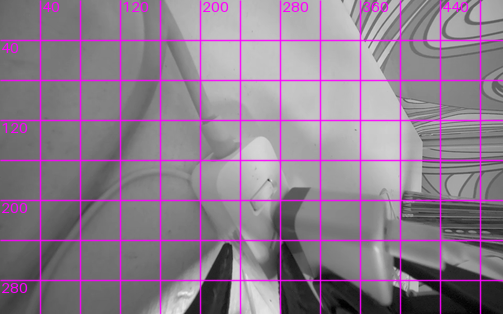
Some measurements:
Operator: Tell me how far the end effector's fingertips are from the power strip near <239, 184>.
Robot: 3.9 centimetres
